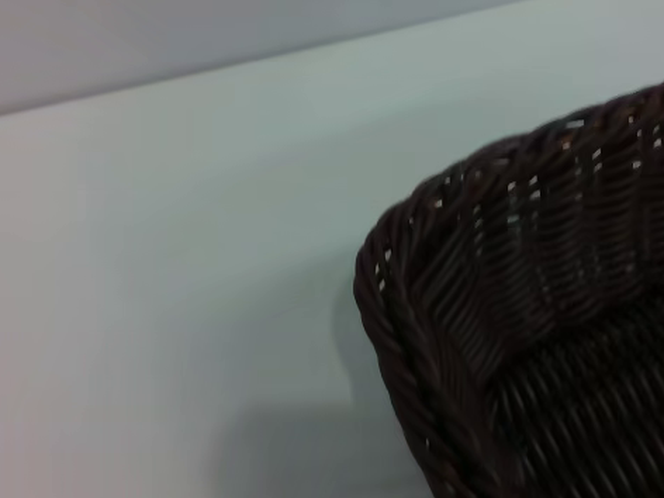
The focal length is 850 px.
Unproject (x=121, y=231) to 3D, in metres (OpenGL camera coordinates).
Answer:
(-0.110, 0.009, -0.450)

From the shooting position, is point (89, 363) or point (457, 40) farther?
point (457, 40)

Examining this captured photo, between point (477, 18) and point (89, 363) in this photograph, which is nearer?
point (89, 363)

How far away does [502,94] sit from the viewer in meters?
0.49

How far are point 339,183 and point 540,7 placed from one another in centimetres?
18.7

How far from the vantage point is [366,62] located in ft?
1.69

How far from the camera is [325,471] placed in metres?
0.37

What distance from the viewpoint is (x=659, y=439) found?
374mm

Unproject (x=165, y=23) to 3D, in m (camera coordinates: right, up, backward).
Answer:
(-0.095, 0.129, -0.488)

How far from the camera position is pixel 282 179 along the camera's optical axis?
1.529 ft

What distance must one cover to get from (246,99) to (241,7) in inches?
2.07

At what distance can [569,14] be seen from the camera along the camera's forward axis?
1.737 feet

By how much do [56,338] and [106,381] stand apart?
0.04 meters

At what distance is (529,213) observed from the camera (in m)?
0.36

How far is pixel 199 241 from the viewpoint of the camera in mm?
444

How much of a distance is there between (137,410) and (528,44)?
31.3cm

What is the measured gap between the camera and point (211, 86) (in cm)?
51.0

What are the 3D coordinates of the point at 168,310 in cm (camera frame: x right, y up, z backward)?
(-8.0, -3.0, -42.1)

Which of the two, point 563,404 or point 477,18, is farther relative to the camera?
point 477,18
